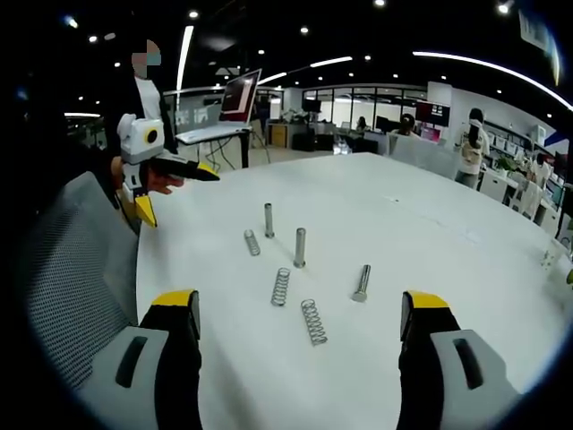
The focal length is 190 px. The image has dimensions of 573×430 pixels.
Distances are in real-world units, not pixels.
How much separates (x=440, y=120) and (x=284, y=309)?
3.832m

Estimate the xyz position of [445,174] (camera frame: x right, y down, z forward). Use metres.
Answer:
(0.851, -0.217, 0.801)

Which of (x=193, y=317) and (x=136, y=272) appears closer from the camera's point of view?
(x=193, y=317)

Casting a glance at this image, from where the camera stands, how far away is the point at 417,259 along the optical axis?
0.257 meters

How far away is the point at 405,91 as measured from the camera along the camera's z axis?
11.823 ft

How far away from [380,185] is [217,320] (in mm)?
579

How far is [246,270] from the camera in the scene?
0.804 ft

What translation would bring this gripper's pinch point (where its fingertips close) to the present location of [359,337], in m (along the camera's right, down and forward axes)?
(0.063, 0.065, 0.030)

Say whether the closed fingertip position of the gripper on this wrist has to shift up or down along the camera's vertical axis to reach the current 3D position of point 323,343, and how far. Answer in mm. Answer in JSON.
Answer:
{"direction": "down", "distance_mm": 66}

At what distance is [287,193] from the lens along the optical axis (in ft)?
1.612

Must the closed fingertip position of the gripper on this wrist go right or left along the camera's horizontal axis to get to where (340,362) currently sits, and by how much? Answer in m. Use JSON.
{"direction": "right", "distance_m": 0.040}

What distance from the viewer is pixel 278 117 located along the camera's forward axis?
5.024 meters

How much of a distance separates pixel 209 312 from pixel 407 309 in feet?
0.642

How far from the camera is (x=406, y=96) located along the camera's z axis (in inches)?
142.74

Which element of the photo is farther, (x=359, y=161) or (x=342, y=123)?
(x=342, y=123)

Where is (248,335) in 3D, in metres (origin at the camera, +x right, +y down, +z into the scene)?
(-0.046, 0.124, 0.160)

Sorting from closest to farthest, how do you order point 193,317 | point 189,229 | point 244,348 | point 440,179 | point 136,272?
point 193,317, point 244,348, point 136,272, point 189,229, point 440,179

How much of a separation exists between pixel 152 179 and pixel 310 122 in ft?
17.051

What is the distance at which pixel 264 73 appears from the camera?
4.369 metres

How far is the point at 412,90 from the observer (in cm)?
343.1

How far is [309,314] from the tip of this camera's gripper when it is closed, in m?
0.079

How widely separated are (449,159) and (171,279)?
1240 millimetres

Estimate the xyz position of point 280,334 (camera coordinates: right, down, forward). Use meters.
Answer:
(-0.013, 0.123, 0.163)

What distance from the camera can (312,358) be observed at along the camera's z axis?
0.138 metres

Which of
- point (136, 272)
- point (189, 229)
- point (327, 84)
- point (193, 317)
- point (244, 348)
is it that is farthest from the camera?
point (327, 84)

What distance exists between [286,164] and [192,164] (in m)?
0.504

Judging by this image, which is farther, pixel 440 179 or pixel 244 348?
pixel 440 179
